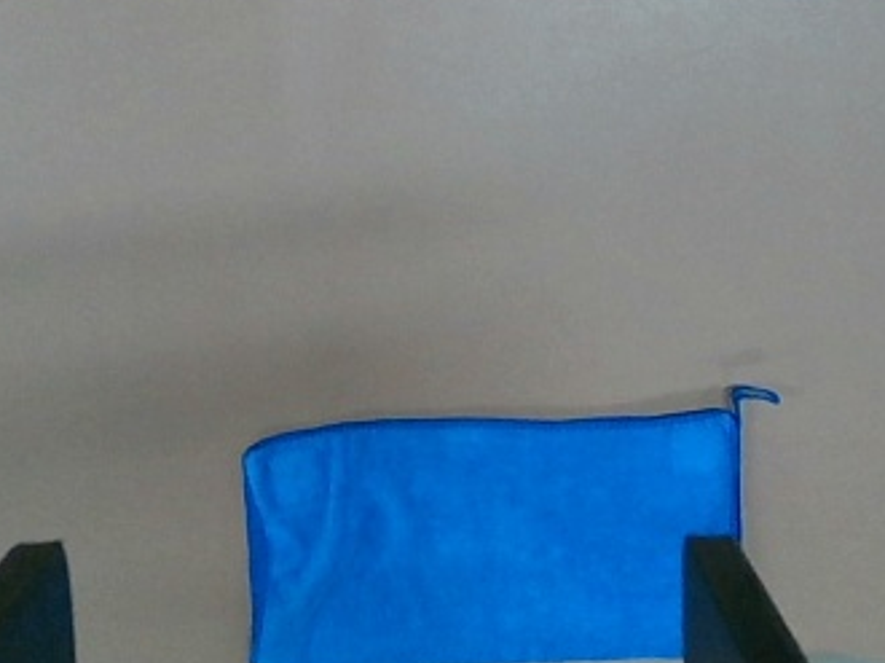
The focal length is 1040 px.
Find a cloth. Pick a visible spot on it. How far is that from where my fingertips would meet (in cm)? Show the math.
Where the fingertips would meet: pixel (378, 557), depth ≈ 16.4 cm
Cloth: pixel (414, 543), depth ≈ 61.6 cm
Forward = object depth - fingertip depth = 61.6 - 16.4 = 45.2 cm
Right of the fingertips ≈ -0.8 cm
Down from the fingertips ≈ 15.7 cm
Total distance = √(forward² + right² + down²) = √(45.2² + (-0.8)² + 15.7²) = 47.9 cm
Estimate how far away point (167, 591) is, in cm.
62.9
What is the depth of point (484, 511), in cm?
61.2
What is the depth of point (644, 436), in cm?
60.2
